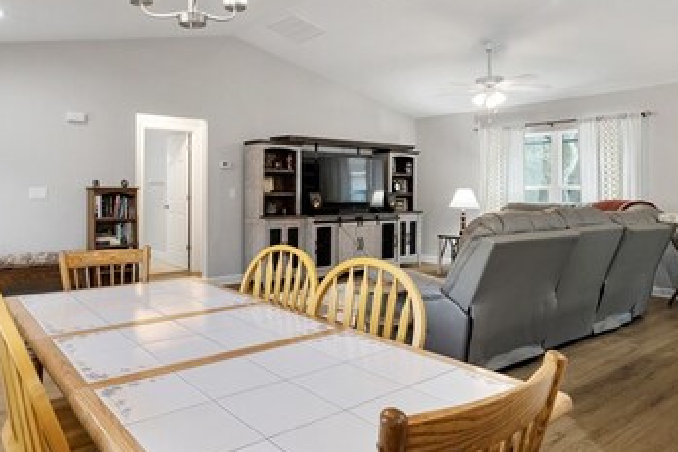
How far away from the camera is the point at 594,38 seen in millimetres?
5177

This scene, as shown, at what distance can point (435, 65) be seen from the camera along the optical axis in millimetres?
6255

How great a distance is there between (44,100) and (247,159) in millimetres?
2491

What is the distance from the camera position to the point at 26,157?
4.58 meters

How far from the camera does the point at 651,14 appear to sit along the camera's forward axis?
15.2 ft

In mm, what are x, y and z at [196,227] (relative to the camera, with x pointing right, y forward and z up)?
(-1773, 6062, -16)

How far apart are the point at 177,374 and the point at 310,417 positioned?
1.34 feet

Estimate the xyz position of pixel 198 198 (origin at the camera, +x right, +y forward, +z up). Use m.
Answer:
(-1.74, 6.00, 0.34)

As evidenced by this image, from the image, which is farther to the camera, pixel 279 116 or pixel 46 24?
pixel 279 116

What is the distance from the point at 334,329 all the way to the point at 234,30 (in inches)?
198

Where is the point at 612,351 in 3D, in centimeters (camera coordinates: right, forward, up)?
(194, 413, -89)

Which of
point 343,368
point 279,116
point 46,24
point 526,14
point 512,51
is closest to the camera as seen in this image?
point 343,368

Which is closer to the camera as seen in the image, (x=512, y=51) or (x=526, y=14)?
(x=526, y=14)

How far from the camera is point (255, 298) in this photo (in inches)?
88.0

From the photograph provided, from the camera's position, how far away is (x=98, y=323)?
68.0 inches

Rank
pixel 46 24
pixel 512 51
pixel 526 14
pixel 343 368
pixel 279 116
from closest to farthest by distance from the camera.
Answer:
pixel 343 368
pixel 46 24
pixel 526 14
pixel 512 51
pixel 279 116

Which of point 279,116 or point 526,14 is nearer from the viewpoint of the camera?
point 526,14

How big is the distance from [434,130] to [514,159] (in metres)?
1.46

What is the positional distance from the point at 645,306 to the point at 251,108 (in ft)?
15.2

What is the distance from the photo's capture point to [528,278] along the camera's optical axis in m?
3.42

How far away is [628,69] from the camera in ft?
19.5

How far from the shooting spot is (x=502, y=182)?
7.51m

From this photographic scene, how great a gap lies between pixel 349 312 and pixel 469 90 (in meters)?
5.54
